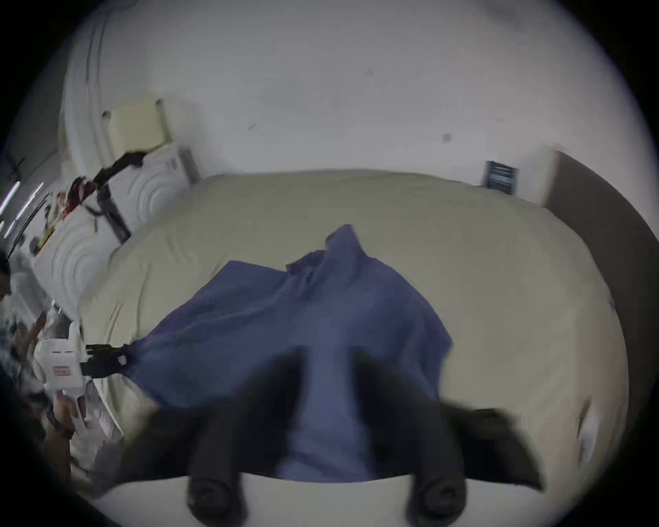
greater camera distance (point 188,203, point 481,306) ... point 188,203
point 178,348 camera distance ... 0.246 m
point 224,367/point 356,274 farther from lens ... point 356,274
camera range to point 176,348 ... 0.246 m
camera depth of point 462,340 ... 0.231 m
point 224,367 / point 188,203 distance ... 0.855 m
